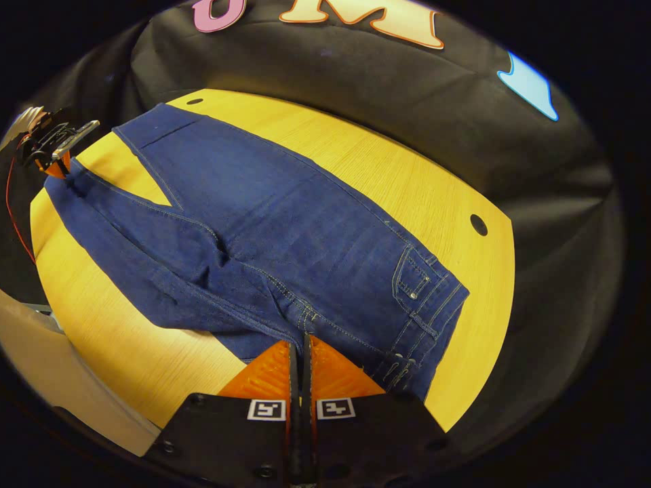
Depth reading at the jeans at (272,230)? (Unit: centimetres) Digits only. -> 26.5
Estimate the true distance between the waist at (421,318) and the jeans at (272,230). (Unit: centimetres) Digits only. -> 22.8
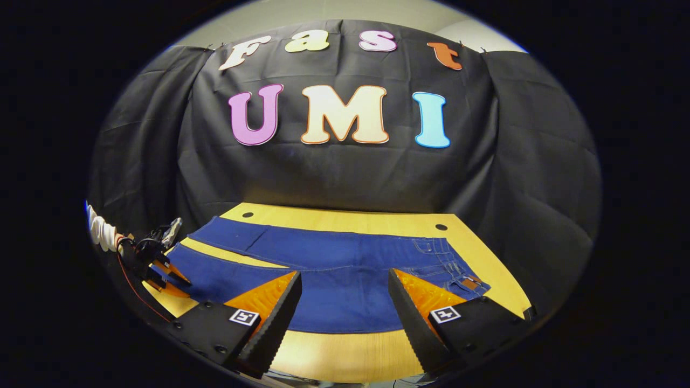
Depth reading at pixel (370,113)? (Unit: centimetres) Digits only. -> 62.9
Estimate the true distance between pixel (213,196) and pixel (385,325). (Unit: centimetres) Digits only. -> 103.6
